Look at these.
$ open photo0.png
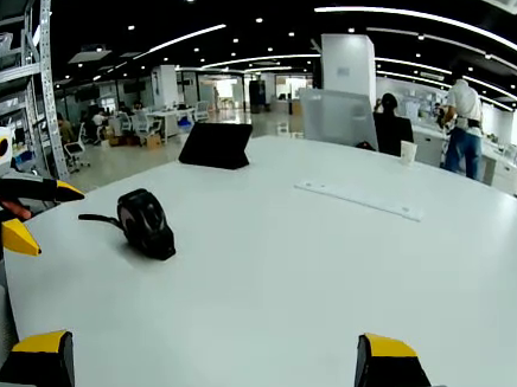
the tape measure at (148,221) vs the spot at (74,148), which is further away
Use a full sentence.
From the camera's viewpoint, the farther of the tape measure at (148,221) and the spot at (74,148) is the spot at (74,148).
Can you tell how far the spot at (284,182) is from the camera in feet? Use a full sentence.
The estimated depth of the spot at (284,182) from the camera is 2.0 ft.
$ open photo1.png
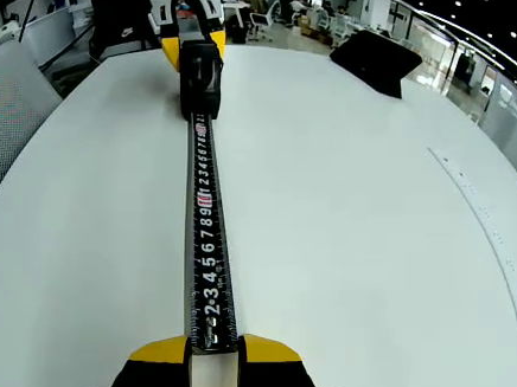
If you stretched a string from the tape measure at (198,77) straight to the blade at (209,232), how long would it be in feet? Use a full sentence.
The estimated distance from the blade at (209,232) to the tape measure at (198,77) is 0.6 ft.
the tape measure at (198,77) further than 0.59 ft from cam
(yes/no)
yes
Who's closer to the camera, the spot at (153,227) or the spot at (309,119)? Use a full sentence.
Between the spot at (309,119) and the spot at (153,227), the nearer to the camera turns out to be the spot at (153,227).
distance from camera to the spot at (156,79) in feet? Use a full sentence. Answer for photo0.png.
Measured from the camera, the spot at (156,79) is 16.9 ft away.
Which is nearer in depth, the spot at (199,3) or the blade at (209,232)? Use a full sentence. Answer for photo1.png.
Comparing the spot at (199,3) with the blade at (209,232), the nearer to the camera is the blade at (209,232).
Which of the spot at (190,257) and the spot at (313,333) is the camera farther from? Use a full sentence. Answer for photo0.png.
Between the spot at (190,257) and the spot at (313,333), the one lying at greater depth is the spot at (190,257).
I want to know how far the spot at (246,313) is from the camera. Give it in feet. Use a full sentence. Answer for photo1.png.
The z-distance from the camera to the spot at (246,313) is 0.4 ft.
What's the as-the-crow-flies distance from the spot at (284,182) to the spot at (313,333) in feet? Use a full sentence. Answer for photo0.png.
The spot at (313,333) lies at a distance from the spot at (284,182) of about 1.4 ft.
